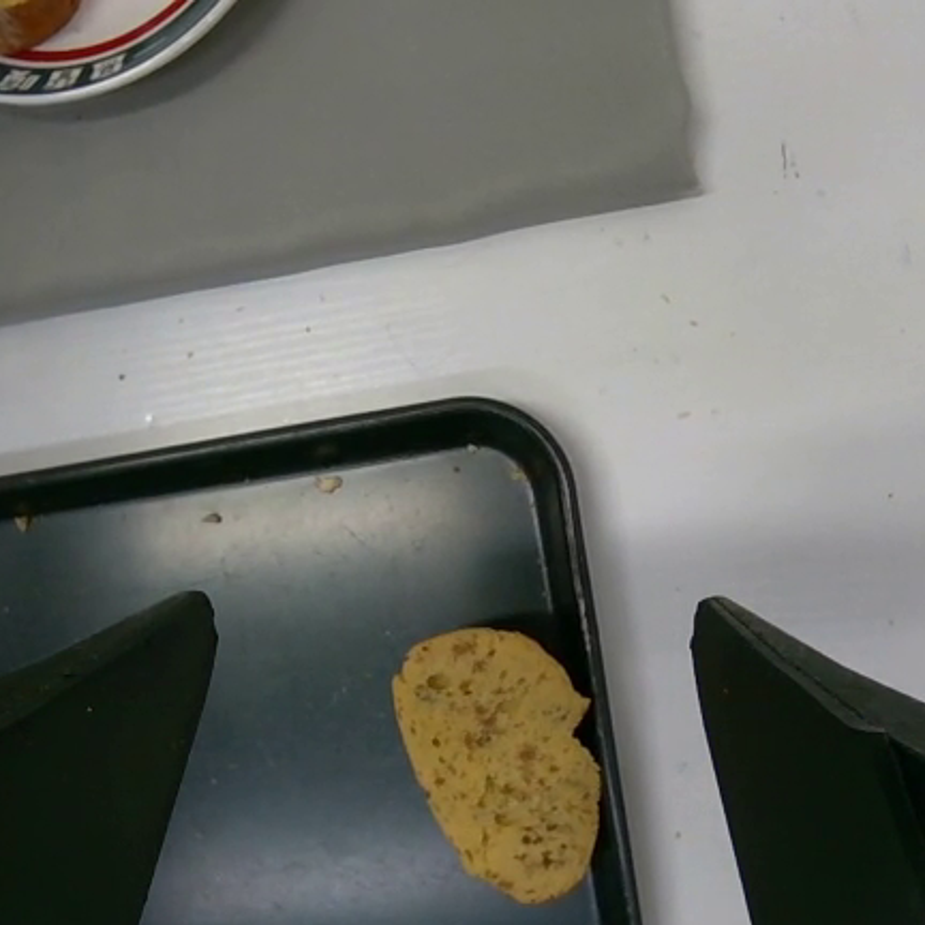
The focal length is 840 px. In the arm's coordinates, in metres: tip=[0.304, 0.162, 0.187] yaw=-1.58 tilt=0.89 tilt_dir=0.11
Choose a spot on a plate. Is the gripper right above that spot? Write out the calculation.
Plate: pixel (116, 41)
Where the gripper would land: (537, 561)
Gap right in the image ≈ -0.159 m
Gap up in the image ≈ 0.198 m
Image right, in the arm's axes = (cos(yaw), sin(yaw)) = (cos(-1.58), sin(-1.58)) = (-0.009, -1.000)
Image up, in the arm's axes = (-sin(yaw), cos(yaw)) = (1.000, -0.009)
Move = gap right × image right + gap up × image up = -0.159 × (-0.009, -1.000) + 0.198 × (1.000, -0.009) = (0.199, 0.157) m
New position = tip + move = (0.304, 0.162) + (0.199, 0.157) = (0.503, 0.319) m
Distance to move = √(0.199² + 0.157²) = 0.253 m
Lined up (within 0.02 m)? 0.253 ≥ 0.02, so no
